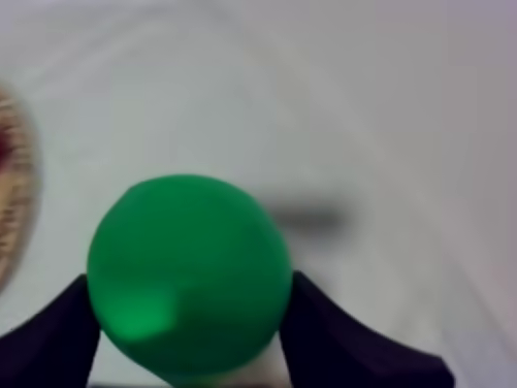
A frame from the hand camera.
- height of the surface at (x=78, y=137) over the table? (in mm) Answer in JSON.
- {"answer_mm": 0}
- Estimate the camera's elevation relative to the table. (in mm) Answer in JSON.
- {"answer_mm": 354}
